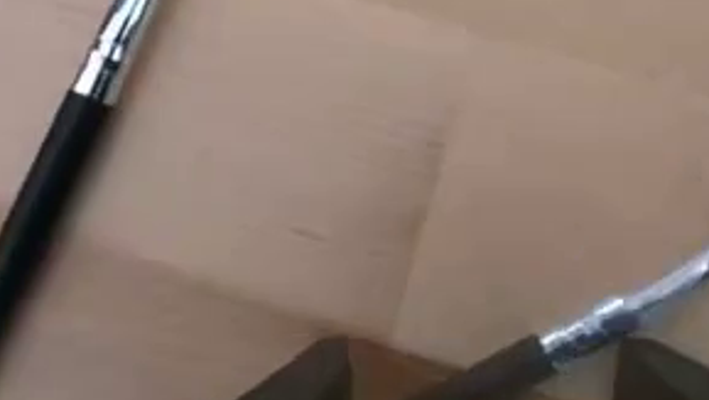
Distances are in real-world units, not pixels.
Input: Give me the direct distance from pixel <266, 11> to pixel <349, 18>.
Output: approx. 1.1 cm
Input: So how far away from us is pixel <266, 11> in this picture?
Output: approx. 11.0 cm
Input: Less than 6 cm from the camera: is that where pixel <349, 18> is? Write 1 for yes and 0 for no.
Output: 0
Input: If I'm looking through this camera, how far away is pixel <219, 79>?
Output: approx. 11.0 cm
